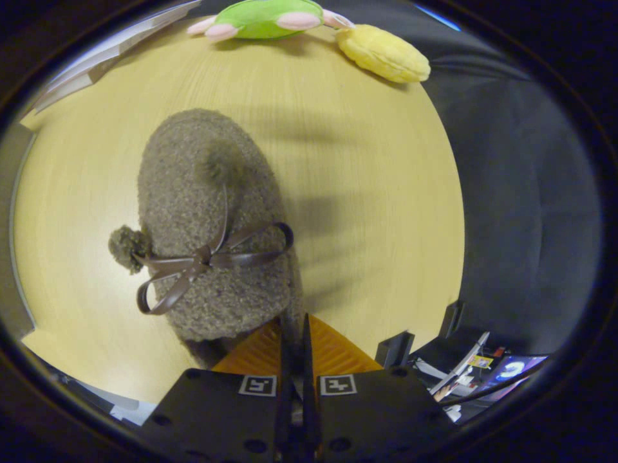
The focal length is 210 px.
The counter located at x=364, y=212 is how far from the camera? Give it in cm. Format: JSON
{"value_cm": 21.0}
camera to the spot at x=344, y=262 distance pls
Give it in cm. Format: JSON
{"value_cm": 19.5}
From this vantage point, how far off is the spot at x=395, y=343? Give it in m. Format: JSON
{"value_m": 0.216}
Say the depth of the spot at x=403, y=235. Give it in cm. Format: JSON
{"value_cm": 23.4}
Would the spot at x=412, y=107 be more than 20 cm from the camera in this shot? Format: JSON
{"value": true}
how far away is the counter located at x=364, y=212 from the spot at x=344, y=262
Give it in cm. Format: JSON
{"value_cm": 6.2}
